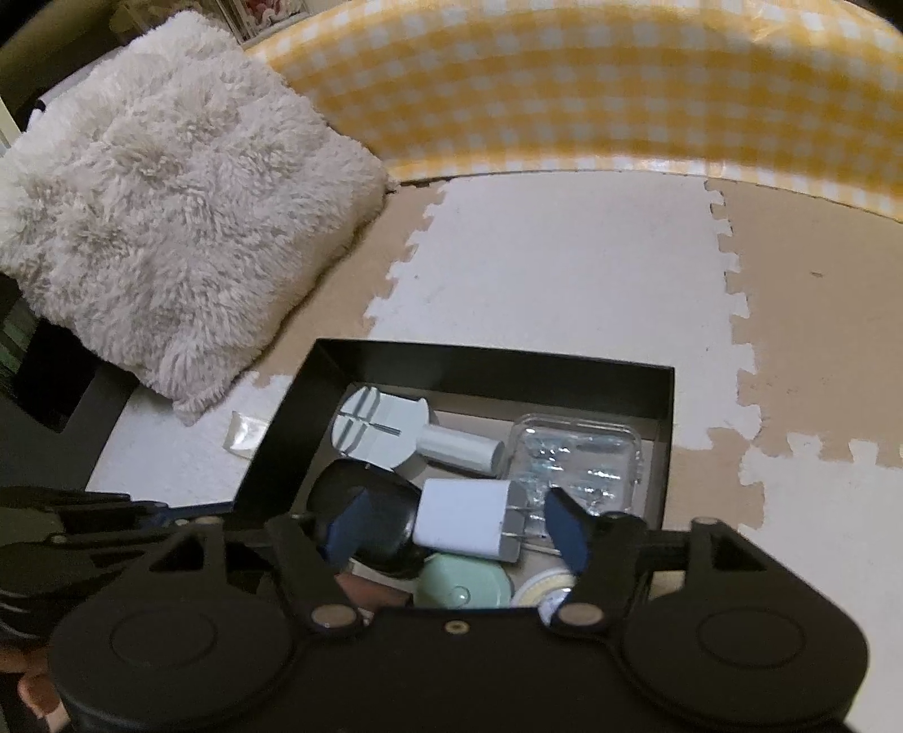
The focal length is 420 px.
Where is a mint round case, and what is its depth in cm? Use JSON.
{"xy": [463, 584], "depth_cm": 18.9}
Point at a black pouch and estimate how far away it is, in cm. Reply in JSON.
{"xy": [390, 519], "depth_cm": 20.1}
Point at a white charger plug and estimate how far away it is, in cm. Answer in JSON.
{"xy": [466, 522], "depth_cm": 18.0}
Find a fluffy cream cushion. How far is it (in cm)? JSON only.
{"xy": [170, 226], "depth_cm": 26.3}
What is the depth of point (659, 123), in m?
0.305
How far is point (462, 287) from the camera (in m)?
0.330
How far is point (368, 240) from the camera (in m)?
0.415
